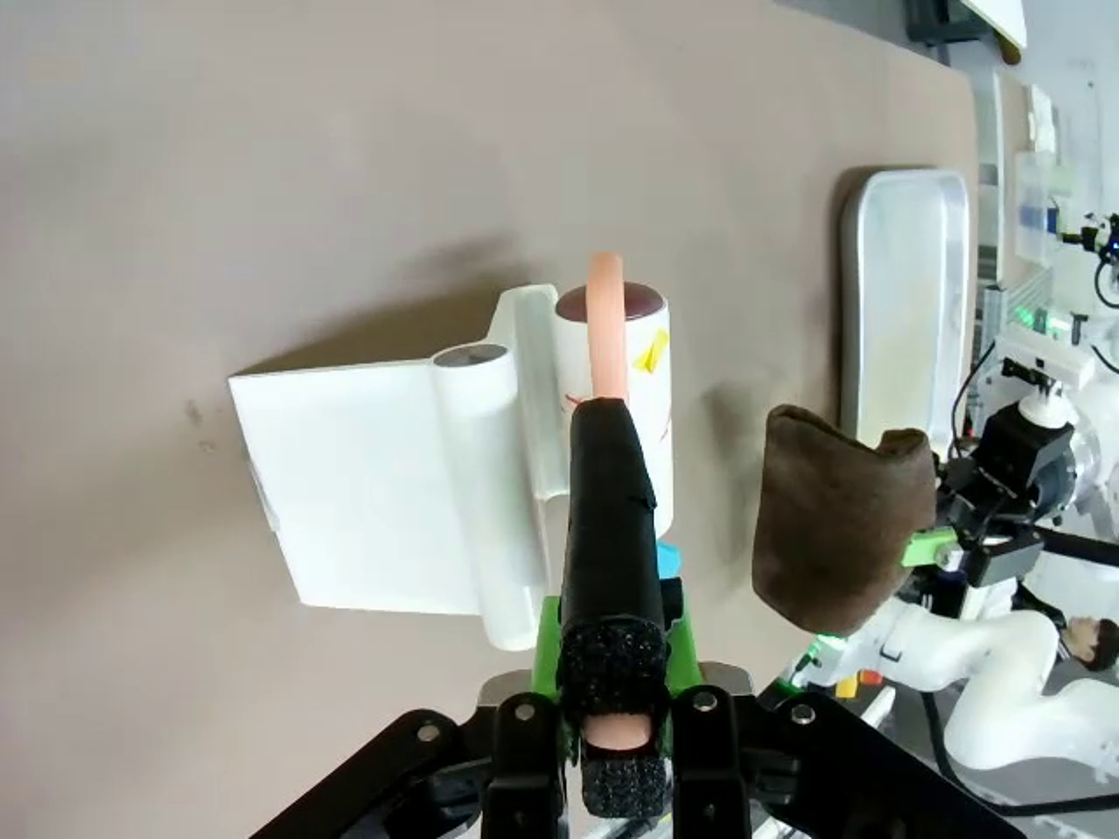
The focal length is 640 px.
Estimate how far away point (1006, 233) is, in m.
1.343
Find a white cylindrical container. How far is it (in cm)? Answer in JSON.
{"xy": [476, 374], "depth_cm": 17.9}
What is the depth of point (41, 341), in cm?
16.5
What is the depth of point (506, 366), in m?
0.183
